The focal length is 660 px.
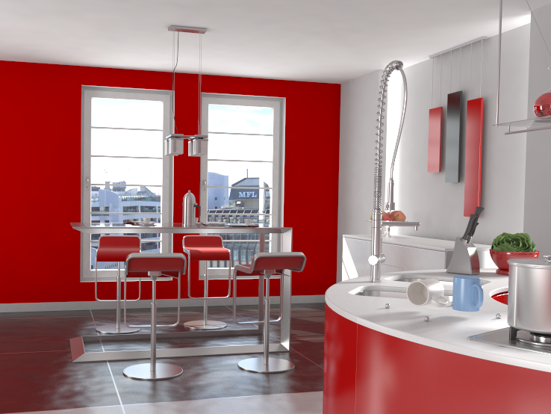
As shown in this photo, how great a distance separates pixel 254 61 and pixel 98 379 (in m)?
3.63

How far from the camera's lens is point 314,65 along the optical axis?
686cm

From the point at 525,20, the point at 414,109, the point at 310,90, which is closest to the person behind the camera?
the point at 525,20

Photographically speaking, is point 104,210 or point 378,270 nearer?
point 378,270

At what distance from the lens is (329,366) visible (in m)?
2.26

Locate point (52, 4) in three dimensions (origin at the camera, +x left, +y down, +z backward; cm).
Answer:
(161, -146, -475)

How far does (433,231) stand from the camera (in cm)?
639

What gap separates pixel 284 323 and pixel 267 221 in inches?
102

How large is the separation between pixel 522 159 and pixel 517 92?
1.75ft

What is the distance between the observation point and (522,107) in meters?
5.25

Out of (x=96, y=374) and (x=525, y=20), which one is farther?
(x=525, y=20)

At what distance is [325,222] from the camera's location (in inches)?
312

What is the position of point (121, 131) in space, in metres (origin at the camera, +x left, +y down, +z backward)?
(1.70, -0.83, -7.25)

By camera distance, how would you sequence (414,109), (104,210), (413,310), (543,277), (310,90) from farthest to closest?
1. (310,90)
2. (104,210)
3. (414,109)
4. (413,310)
5. (543,277)

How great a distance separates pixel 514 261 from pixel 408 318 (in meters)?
0.41

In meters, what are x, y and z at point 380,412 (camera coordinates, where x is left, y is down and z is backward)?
(-0.30, 0.58, -1.87)

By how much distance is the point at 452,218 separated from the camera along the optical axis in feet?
20.0

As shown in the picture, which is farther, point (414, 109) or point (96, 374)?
point (414, 109)

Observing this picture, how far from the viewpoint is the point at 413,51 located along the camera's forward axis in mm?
6214

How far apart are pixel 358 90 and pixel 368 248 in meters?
2.15

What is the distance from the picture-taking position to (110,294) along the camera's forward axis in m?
7.11

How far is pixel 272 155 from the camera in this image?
7.80 m

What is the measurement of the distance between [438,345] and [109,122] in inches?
240
